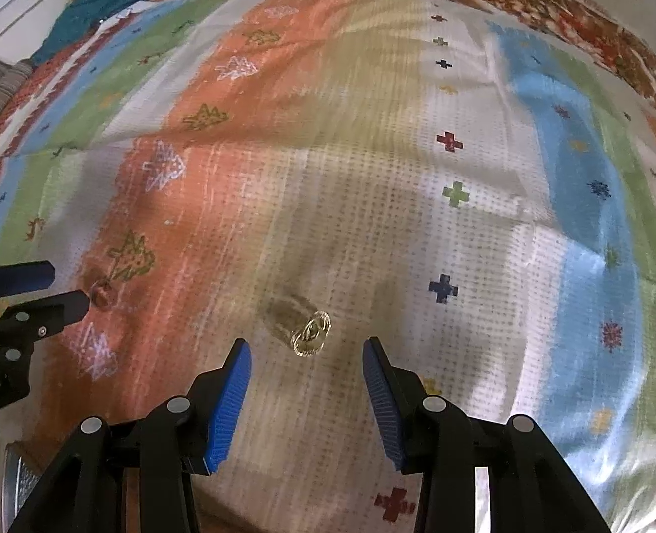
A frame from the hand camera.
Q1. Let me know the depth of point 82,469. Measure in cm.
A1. The camera is 4.2 cm from point 82,469.

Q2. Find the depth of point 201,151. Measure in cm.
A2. About 17.9 cm.

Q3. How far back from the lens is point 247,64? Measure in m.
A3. Looks like 0.237 m.

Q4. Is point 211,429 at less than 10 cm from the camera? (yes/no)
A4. yes

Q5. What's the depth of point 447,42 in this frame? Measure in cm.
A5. I'd say 25.1 cm.

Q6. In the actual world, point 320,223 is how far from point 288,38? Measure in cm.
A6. About 23.2 cm.

